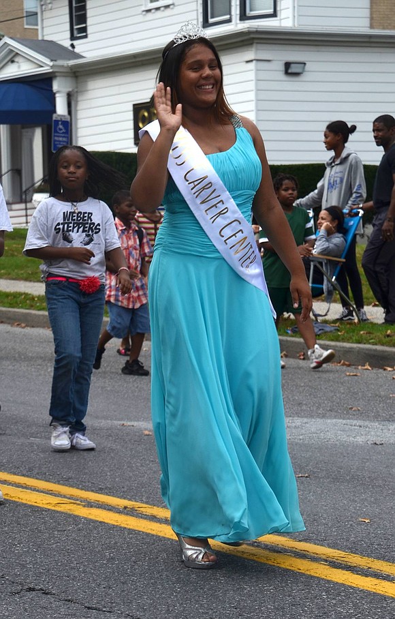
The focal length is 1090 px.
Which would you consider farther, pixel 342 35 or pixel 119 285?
pixel 342 35

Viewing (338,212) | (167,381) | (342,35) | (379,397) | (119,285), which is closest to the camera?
(167,381)

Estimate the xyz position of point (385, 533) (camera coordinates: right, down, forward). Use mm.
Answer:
(835, 996, 4859)

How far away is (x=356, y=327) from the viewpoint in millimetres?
12016

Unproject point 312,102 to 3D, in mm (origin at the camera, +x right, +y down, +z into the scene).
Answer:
(2563, -4590, 24234)

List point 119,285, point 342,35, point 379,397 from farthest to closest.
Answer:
point 342,35 > point 379,397 > point 119,285

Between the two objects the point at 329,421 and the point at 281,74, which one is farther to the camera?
the point at 281,74

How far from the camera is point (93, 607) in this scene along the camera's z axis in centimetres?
383

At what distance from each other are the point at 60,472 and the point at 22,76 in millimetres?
26062

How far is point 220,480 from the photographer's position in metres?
4.09

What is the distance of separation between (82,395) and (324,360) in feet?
12.6

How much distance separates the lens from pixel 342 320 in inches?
500

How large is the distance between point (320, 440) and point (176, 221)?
126 inches

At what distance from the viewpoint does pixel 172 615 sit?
375 centimetres

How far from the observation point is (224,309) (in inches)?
170

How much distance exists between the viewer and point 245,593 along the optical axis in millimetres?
3963

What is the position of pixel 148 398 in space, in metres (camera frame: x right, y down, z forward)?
(-0.41, 0.74, 9.12)

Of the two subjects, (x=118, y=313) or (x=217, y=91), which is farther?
(x=118, y=313)

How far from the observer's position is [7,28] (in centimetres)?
4503

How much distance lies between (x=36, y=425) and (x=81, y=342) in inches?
45.9

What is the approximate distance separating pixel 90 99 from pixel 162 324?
25.6m

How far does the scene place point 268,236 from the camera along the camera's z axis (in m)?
4.62

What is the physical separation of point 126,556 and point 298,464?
7.26 ft
